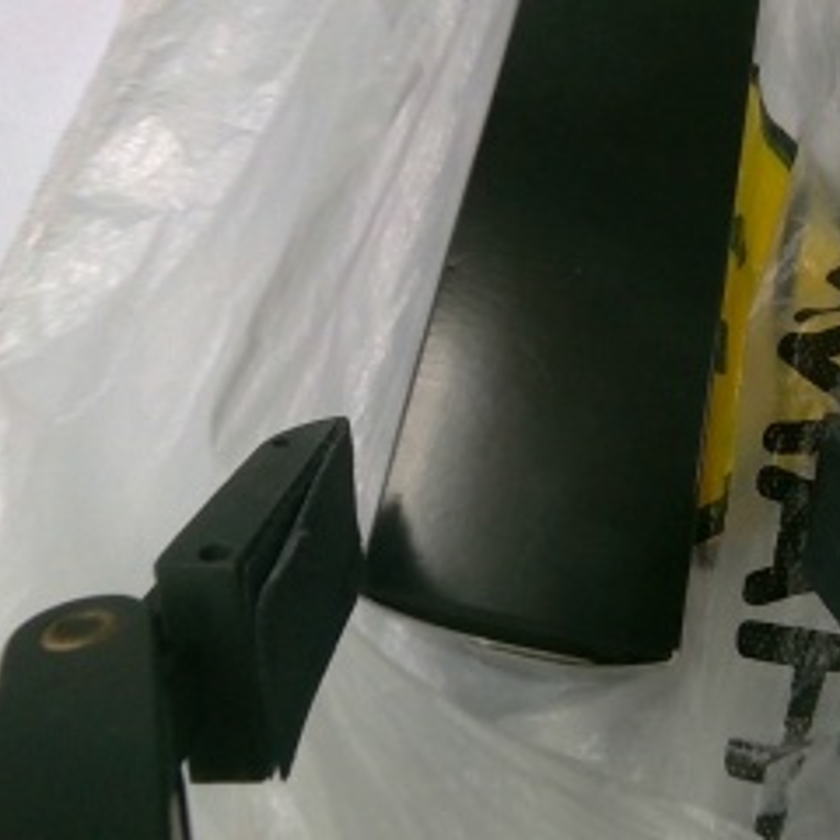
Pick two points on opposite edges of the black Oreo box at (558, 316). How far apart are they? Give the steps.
Actual span ≈ 4.9 cm
Endpoints: (437, 300), (715, 337)
Span in the image = √((715 − 437)² + (337 − 300)²) = 280 px
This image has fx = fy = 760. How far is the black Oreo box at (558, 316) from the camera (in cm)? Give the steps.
Distance from the camera = focal length × actual span / span in the image = 760 × 4.9 / 280 = 13.3 cm
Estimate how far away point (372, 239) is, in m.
0.196
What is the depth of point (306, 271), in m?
0.194
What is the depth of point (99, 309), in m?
0.190
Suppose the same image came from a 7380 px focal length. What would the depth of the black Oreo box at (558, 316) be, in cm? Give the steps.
Distance from the camera = focal length × actual span / span in the image = 7380 × 4.9 / 280 = 129.2 cm
